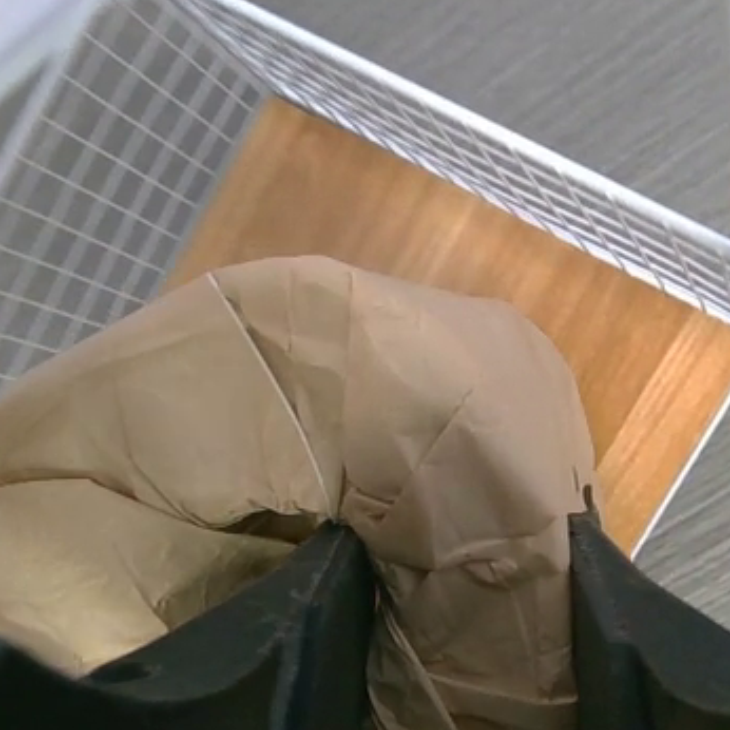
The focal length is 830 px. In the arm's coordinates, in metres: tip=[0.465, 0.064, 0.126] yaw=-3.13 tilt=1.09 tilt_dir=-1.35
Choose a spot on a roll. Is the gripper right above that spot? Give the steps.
Roll: at (374, 414)
Going straight down, the gripper lands at: (466, 535)
Error right in the picture ≈ -0.004 m
Error up in the picture ≈ 0.016 m
Picture right, in the arm's axes = (cos(yaw), sin(yaw)) = (cos(-3.13), sin(-3.13)) = (-1.000, -0.012)
Picture up, in the arm's axes = (-sin(yaw), cos(yaw)) = (0.012, -1.000)
Move = error right * picture right + error up * picture up = -0.004 * (-1.000, -0.012) + 0.016 * (0.012, -1.000) = (0.004, -0.016) m
Goal = tip + move = (0.465, 0.064) + (0.004, -0.016) = (0.469, 0.048) m
Length of the move = sqrt(0.004^2 + (-0.016)^2) = 0.016 m
Lined up (within 0.02 m)? 0.016 < 0.02, so yes
